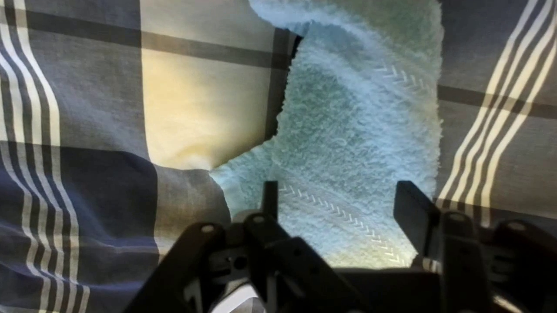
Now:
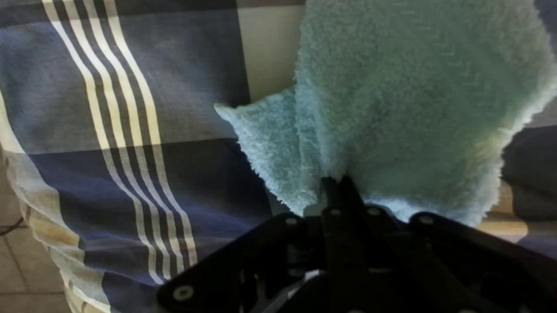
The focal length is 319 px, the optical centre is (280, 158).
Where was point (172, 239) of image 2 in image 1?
[57, 235]
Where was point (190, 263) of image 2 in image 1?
[71, 261]
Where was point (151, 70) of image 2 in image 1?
[54, 81]
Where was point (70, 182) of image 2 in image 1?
out of view
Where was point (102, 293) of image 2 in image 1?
out of view
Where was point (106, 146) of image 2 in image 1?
[4, 138]
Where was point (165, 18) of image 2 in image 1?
[73, 40]
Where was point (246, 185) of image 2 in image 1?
[134, 199]
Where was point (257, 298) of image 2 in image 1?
on the gripper
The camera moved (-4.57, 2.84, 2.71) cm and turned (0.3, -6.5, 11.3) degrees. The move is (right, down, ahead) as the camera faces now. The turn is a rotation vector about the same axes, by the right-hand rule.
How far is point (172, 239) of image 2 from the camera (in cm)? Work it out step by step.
Same point in image 1: (57, 235)
Lens distortion: small
Without the rotation = (57, 235) rotated by (-0.3, 6.5, -11.3) degrees = (124, 268)
Shift in x = 124 - 172 = -48 px
Pixels from centre = 124 - 280 = -156 px
Depth = (focal length · move right - pixels from centre · move ahead) / shift = (319 · (-4.57) - (-156) · 2.71) / (-48) = (-1457.83 - (-422.76)) / (-48) = -1035.07 / (-48) = 21.6 cm
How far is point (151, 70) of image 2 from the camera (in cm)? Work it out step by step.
Same point in image 1: (54, 81)
Lens distortion: small
Without the rotation = (54, 81) rotated by (-0.3, 6.5, -11.3) degrees = (95, 127)
Shift in y = 127 - 70 = 57 px
Pixels from centre = 127 - 158 = -31 px
Depth = (focal length · move down - pixels from centre · move ahead) / shift = (319 · 2.84 - (-31) · 2.71) / 57 = (905.96 - (-84.01)) / 57 = 989.97 / 57 = 17.4 cm
